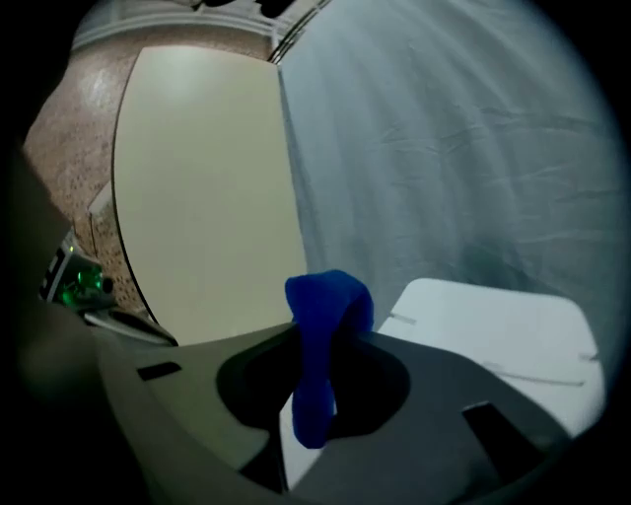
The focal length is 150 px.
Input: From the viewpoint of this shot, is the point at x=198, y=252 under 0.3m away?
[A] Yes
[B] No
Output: B
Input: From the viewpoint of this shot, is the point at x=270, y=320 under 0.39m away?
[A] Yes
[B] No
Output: B
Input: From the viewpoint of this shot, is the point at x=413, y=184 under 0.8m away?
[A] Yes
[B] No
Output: A
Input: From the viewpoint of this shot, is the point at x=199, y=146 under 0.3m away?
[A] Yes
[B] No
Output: B
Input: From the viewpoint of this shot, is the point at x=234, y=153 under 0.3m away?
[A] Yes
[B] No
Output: B
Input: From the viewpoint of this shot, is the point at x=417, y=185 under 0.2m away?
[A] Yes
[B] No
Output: B
